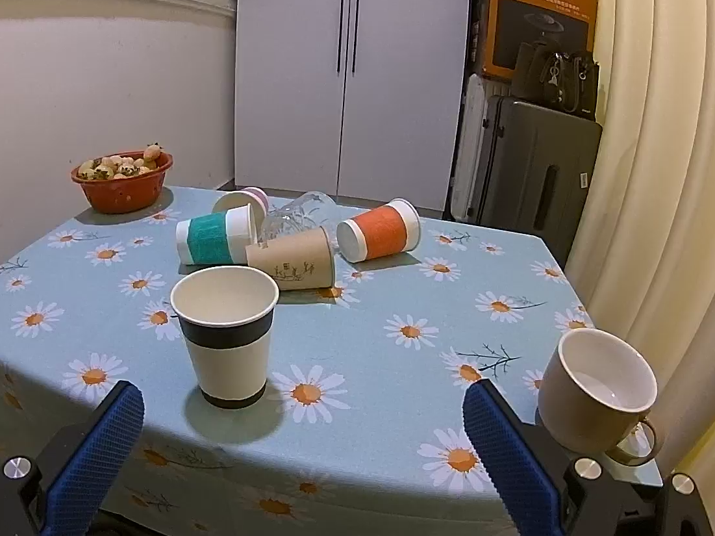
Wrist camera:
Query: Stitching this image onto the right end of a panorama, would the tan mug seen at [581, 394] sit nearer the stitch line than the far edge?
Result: no
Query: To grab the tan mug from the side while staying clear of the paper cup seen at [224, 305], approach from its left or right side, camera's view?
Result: right
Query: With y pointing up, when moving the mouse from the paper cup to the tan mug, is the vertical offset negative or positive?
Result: negative
